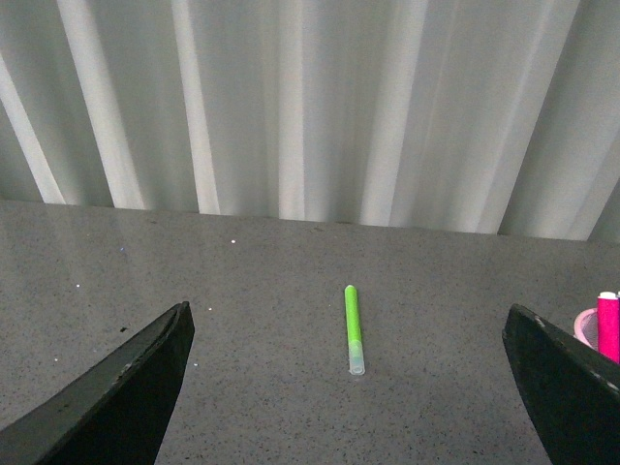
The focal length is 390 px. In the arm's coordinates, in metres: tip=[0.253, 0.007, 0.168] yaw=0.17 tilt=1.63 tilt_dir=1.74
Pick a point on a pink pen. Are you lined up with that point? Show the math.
Pink pen: at (607, 314)
Spot straight below the gripper: below the image
Offset right in the image ≈ 0.268 m
Offset up in the image ≈ 0.198 m
Image right, in the arm's axes = (cos(yaw), sin(yaw)) = (cos(0.17), sin(0.17)) = (0.986, 0.169)
Image up, in the arm's axes = (-sin(yaw), cos(yaw)) = (-0.169, 0.986)
Move = offset right × image right + offset up × image up = 0.268 × (0.986, 0.169) + 0.198 × (-0.169, 0.986) = (0.231, 0.241) m
Goal = tip + move = (0.253, 0.007) + (0.231, 0.241) = (0.484, 0.248) m
Distance to move = √(0.231² + 0.241²) = 0.334 m
Lined up (within 0.02 m)? 0.334 ≥ 0.02, so no
